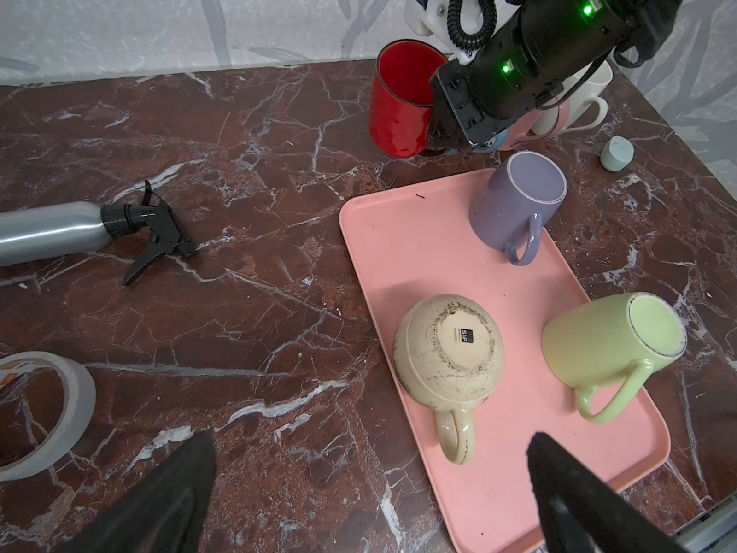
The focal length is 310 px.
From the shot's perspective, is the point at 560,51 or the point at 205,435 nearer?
the point at 205,435

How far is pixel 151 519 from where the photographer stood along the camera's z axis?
70mm

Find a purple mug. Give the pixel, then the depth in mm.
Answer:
(516, 205), 348 mm

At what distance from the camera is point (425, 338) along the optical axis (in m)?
0.259

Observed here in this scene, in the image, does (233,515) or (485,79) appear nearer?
(485,79)

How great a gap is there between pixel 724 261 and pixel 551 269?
0.302 m

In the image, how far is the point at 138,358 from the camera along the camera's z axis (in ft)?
1.007

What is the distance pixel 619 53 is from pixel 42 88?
65.0 centimetres

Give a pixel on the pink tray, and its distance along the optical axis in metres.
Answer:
[412, 249], 0.393 metres

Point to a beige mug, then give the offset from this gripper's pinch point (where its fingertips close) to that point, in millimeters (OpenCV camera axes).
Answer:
(448, 354), offset (64, 8, 157)

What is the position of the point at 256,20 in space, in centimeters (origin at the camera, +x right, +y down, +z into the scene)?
(-17.1, -36.6, 47.8)

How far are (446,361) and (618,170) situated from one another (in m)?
0.486

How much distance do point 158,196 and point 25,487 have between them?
0.261 meters

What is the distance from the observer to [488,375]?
25.2cm

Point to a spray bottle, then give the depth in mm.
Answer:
(30, 240), 304 mm

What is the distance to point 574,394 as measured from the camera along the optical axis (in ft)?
1.125

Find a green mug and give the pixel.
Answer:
(610, 344)

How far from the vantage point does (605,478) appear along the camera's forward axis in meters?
0.312

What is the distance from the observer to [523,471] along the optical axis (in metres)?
0.306

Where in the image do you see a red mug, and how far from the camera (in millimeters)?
[401,109], 331 millimeters

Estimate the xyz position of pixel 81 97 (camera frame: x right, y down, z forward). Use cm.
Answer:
(-38.8, -22.7, 42.7)

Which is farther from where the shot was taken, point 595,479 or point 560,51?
point 560,51

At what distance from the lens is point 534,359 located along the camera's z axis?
0.354 meters
